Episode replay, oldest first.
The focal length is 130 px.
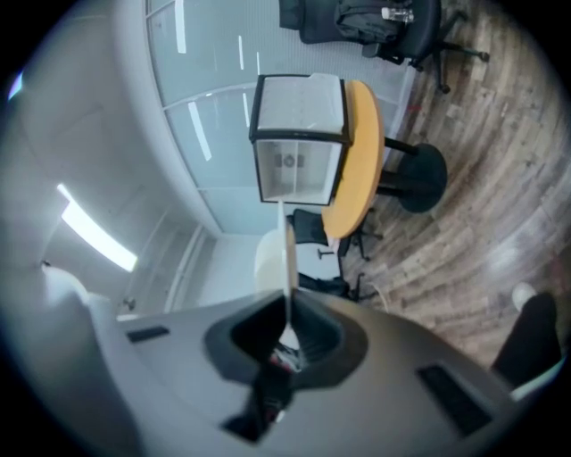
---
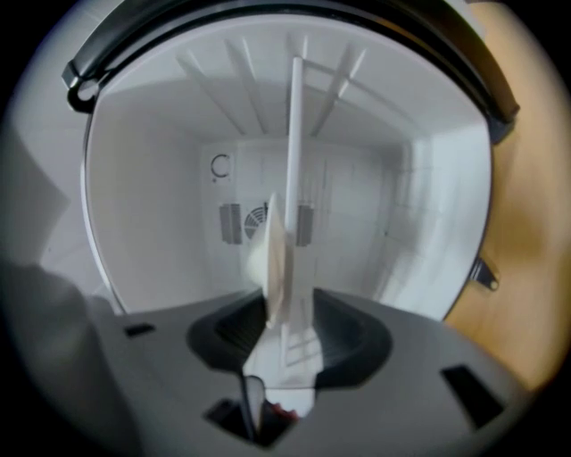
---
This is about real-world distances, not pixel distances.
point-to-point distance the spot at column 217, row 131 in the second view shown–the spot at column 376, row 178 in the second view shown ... 31 cm
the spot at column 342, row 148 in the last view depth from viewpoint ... 23 cm
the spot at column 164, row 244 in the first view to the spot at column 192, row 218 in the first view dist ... 75 cm
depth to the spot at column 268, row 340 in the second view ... 19 cm
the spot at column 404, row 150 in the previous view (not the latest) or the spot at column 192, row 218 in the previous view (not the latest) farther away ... The spot at column 192, row 218 in the previous view (not the latest)
